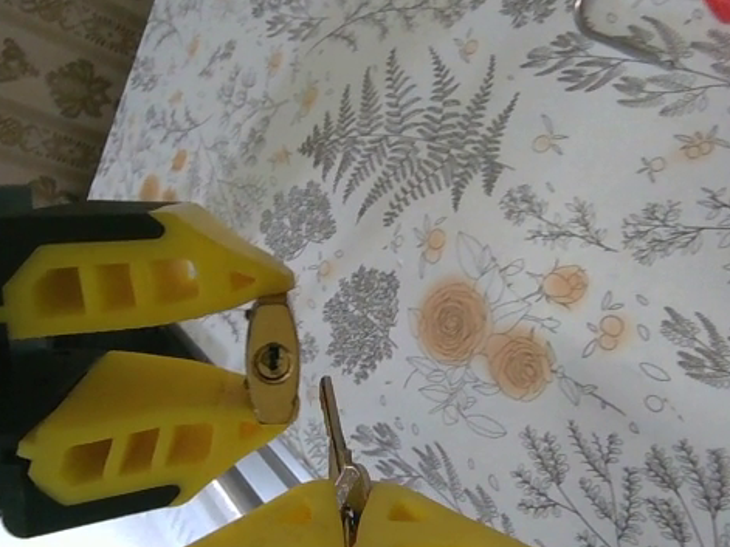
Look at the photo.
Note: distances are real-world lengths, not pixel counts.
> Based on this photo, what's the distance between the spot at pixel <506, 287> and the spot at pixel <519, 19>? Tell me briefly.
Just about 0.130 m.
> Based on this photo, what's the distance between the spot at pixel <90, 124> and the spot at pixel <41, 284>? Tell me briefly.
Just about 0.654 m.
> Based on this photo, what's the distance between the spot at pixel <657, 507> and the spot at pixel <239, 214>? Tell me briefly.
Just about 0.317 m.
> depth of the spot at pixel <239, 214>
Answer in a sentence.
It's about 0.432 m away.
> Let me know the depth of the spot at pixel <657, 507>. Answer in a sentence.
That's 0.213 m.
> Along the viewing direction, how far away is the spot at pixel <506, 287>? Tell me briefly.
Close to 0.272 m.
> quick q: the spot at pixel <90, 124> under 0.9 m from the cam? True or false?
true
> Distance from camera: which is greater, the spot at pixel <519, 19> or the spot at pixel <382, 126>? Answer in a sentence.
My answer is the spot at pixel <382, 126>.
